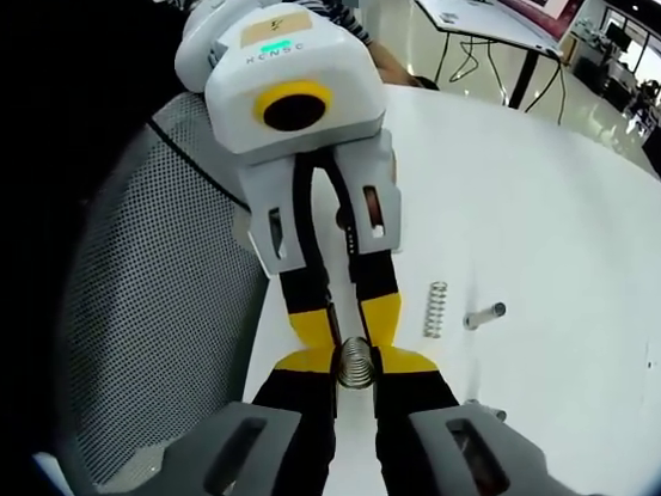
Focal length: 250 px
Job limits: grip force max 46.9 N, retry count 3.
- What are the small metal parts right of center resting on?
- They're resting on a white tabletop.
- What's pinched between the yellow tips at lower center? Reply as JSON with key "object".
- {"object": "metal coil spring"}
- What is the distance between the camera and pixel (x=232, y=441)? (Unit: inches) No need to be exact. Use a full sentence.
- As far as I can tell, pixel (x=232, y=441) is 2 inches from the camera.
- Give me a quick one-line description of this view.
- Two grippers with yellow and black fingers meet at a metal spring over a white table, with another spring and small metal cylinders lying nearby and an office behind.
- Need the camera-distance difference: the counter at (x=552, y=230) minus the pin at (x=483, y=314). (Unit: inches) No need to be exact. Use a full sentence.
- From the camera, the counter at (x=552, y=230) is more distant than the pin at (x=483, y=314) by 2 inches.
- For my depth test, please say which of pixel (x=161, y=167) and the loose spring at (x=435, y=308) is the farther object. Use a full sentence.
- Of pixel (x=161, y=167) and the loose spring at (x=435, y=308), the more remote from the camera is the loose spring at (x=435, y=308).
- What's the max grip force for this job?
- The max grip force is 46.9 N.
